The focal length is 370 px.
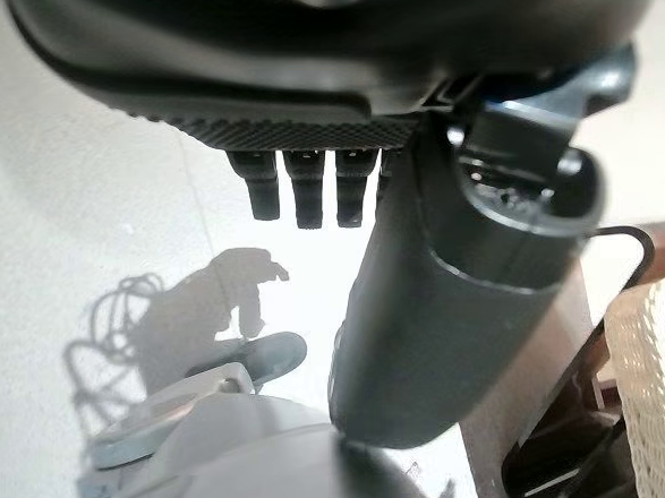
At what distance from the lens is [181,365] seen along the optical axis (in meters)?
0.572

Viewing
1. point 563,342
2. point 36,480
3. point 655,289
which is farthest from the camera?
point 563,342

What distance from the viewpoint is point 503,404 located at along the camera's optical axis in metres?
0.670

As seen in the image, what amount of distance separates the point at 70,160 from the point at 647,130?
121.5 cm

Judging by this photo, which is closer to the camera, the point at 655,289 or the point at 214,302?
the point at 655,289

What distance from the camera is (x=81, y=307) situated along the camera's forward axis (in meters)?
0.552

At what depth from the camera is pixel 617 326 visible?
0.347m

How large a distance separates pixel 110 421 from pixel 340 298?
1.250 feet

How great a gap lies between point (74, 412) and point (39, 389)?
0.185 feet

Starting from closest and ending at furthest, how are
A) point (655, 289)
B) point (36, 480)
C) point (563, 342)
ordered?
point (655, 289)
point (36, 480)
point (563, 342)

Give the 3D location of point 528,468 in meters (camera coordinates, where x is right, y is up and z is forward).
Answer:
(0.311, -0.348, 0.595)

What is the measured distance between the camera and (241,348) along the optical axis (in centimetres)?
59.7

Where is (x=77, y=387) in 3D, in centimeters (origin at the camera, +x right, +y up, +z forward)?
(-35.9, -19.5, 53.5)

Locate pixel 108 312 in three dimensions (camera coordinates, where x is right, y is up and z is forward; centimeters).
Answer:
(-33.4, -9.5, 56.0)

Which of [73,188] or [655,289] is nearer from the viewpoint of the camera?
[655,289]

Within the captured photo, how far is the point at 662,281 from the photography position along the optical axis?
318 mm

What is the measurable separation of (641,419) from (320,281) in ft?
1.465

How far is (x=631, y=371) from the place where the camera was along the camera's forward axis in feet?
1.120

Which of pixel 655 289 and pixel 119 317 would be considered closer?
pixel 655 289

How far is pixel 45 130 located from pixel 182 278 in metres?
0.322

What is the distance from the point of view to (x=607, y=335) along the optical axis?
1.189ft

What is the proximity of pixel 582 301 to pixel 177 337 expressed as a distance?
2.551ft

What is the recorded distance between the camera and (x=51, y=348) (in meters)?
0.534
